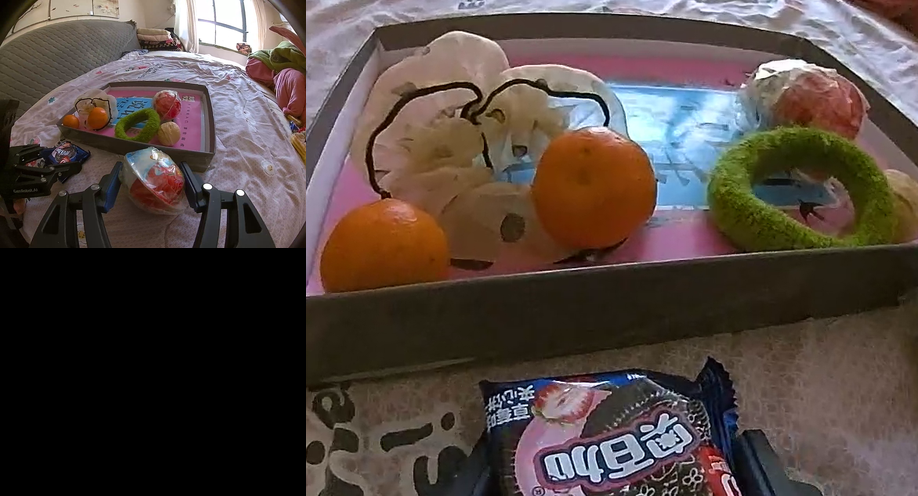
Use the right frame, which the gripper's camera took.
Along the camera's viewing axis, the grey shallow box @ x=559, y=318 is 0.130 meters out.
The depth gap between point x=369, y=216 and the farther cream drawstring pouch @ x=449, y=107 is 0.030 meters.
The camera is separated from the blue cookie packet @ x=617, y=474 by 0.091 meters.
